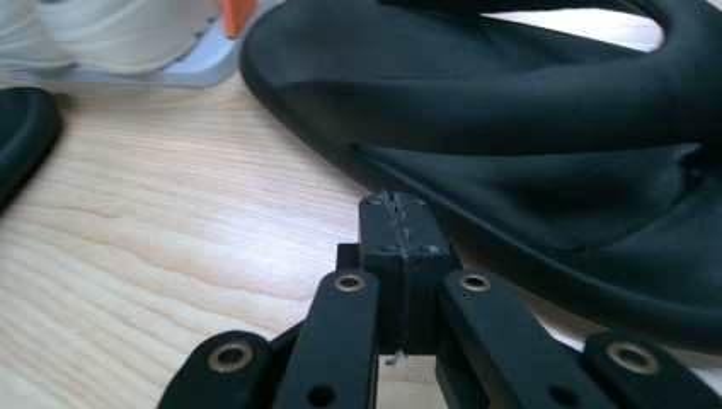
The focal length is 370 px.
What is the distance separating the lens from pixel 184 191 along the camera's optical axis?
20.3 centimetres

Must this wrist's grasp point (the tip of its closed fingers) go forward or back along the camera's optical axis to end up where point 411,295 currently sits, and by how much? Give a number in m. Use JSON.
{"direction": "back", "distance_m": 0.034}

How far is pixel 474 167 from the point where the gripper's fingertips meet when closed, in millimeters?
55

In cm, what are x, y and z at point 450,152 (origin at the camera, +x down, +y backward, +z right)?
(-1.8, -12.6, 3.1)

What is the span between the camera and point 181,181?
0.681ft

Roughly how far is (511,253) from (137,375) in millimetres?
162

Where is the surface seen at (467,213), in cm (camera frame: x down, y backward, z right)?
(0.3, -13.0, 3.8)

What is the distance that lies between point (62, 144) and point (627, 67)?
0.315 metres

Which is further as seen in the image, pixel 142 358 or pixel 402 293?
pixel 142 358

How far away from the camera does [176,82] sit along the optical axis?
247 mm

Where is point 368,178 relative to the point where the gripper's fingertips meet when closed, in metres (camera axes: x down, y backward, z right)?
(-0.018, -0.050, -0.005)

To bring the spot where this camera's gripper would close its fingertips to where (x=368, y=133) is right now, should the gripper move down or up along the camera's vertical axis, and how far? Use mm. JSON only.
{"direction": "up", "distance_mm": 34}

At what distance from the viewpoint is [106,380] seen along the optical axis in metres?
0.160

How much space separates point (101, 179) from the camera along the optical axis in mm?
224

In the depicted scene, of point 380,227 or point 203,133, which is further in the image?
point 203,133

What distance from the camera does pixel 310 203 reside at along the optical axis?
0.180 meters

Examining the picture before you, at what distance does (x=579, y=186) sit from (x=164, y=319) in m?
0.185

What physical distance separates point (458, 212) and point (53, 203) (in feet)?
0.789

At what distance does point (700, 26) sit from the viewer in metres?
0.089

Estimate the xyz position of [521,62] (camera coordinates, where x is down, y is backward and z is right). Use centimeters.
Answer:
(-6.8, -17.6, 7.7)

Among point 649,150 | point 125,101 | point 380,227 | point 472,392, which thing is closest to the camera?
point 472,392

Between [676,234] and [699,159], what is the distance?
0.032 metres

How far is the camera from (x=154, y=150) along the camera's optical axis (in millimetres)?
226

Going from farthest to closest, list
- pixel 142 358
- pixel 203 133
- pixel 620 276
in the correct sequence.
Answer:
1. pixel 203 133
2. pixel 142 358
3. pixel 620 276

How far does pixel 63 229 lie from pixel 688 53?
11.38 inches

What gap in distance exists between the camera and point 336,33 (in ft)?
0.657

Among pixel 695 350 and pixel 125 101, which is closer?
pixel 695 350
